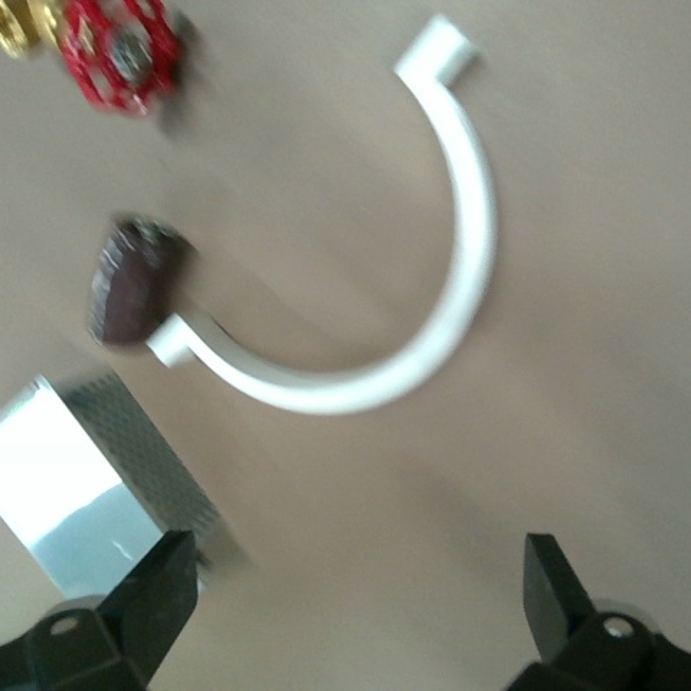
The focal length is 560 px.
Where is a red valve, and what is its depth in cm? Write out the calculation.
Pixel: (120, 46)
Edges: (64, 58), (177, 58)
Size in the image = 177 - 64 = 113 px
Physical size ~ 4.6 cm
Depth = focal length * physical size / size in the image = 560 * 4.6 / 113 = 22.8 cm
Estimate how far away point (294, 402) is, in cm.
26.0
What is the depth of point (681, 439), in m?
0.238
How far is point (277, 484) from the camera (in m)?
0.304
